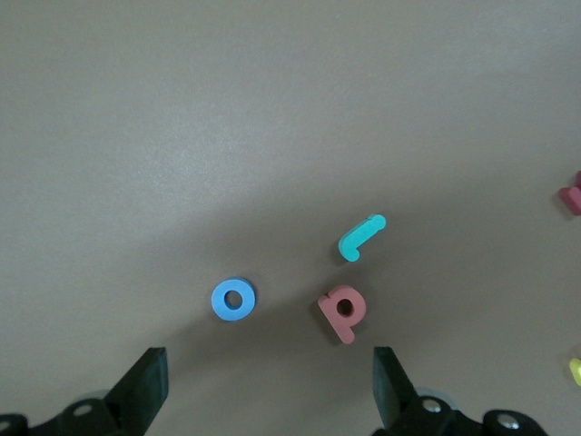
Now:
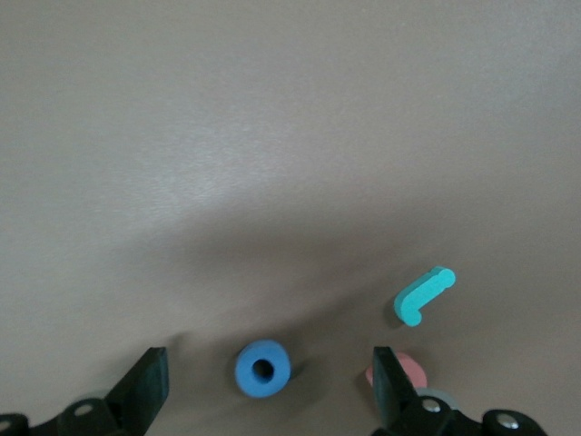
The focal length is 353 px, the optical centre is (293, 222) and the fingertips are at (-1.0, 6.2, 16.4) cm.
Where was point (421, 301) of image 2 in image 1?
[359, 241]
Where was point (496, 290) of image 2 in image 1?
[420, 230]
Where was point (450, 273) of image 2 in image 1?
[382, 218]
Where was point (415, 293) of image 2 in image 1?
[354, 235]
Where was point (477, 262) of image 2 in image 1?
[404, 208]
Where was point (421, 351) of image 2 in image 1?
[361, 282]
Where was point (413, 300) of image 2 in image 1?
[352, 240]
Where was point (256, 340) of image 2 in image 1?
[227, 277]
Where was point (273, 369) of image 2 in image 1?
[241, 298]
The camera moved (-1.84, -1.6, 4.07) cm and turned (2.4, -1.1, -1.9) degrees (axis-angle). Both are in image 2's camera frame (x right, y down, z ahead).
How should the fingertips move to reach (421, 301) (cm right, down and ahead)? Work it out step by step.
Same point in image 1: (359, 241)
Lens distortion: small
Without the rotation = (359, 241) rotated by (-2.4, 1.1, 1.9) degrees = (365, 258)
Shift in x = 365 - 421 = -56 px
Pixels from centre = 365 - 293 = 72 px
Depth = (focal length × move right - pixels from centre × move ahead) / shift = (353 × (-1.84) - 72 × 4.07) / (-56) = (-649.52 - 293.04) / (-56) = -942.56 / (-56) = 16.8 cm
Right of the camera = (x - centre x) × depth / focal length = (421 - 293) × 16.8 / 353 = 6.1 cm
Down from the camera = (y - centre y) × depth / focal length = (301 - 222) × 16.8 / 353 = 3.8 cm
Offset = (right, down, depth) - fingertips = (6.1, 3.8, 16.8) - (-1.0, 6.2, 16.4) = (7.1, -2.4, 0.4) cm
Would closing now pinch that exact spot? no
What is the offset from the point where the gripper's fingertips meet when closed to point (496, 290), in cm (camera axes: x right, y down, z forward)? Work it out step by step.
Same point in image 1: (420, 230)
Lens distortion: small
Without the rotation = (420, 230) rotated by (-2.4, 1.1, 1.9) degrees = (427, 249)
Shift in x = 427 - 496 = -69 px
Pixels from centre = 427 - 293 = 134 px
Depth = (focal length × move right - pixels from centre × move ahead) / shift = (353 × (-1.84) - 134 × 4.07) / (-69) = (-649.52 - 545.38) / (-69) = -1194.9 / (-69) = 17.3 cm
Right of the camera = (x - centre x) × depth / focal length = (496 - 293) × 17.3 / 353 = 9.9 cm
Down from the camera = (y - centre y) × depth / focal length = (290 - 222) × 17.3 / 353 = 3.3 cm
Offset = (right, down, depth) - fingertips = (9.9, 3.3, 17.3) - (-1.0, 6.2, 16.4) = (10.9, -2.9, 0.9) cm
Would closing now pinch that exact spot? no
